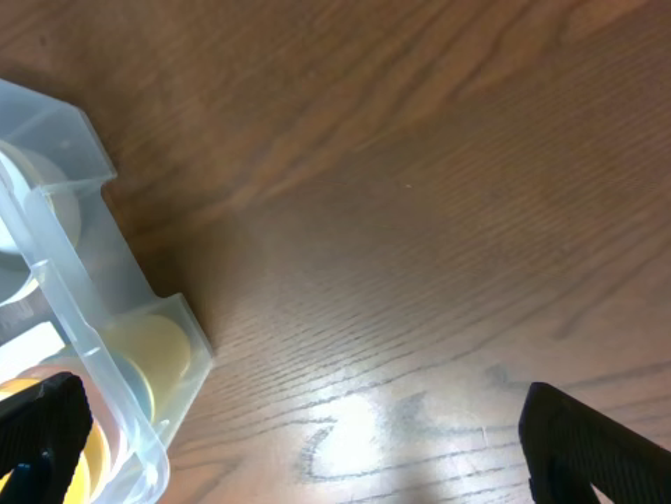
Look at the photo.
Need depth of pixel 513,284 from the camera.

Looks like 12.7 inches.

Figure out whether pixel 579,426 or pixel 343,84 is nearer the camera.

Pixel 579,426.

Which one is more distant from the lens: pixel 264,480 or pixel 622,279?

Probably pixel 264,480.

Is pixel 319,286 more than 8 inches from where the picture was taken? Yes or no?

Yes

Has pixel 67,170 got more than 30 inches of space between it and the camera? Yes or no?

No

What's the spatial distance between pixel 579,426 and pixel 264,480?

Roughly 13.8 inches in a straight line.

